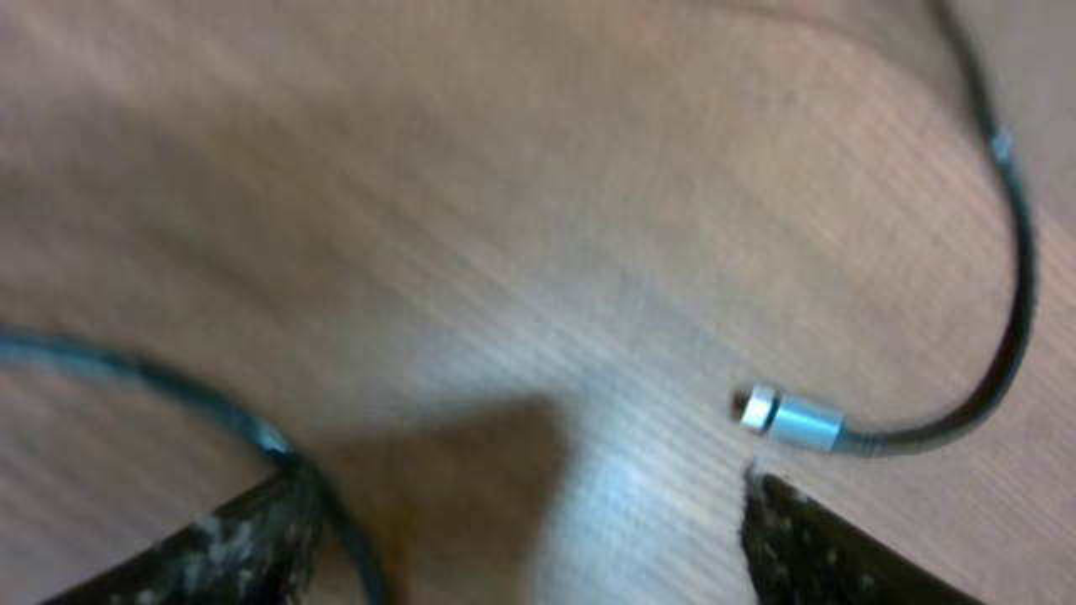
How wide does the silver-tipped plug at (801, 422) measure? Roughly 13mm.
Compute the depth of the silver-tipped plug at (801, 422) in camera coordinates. Roughly 156mm.
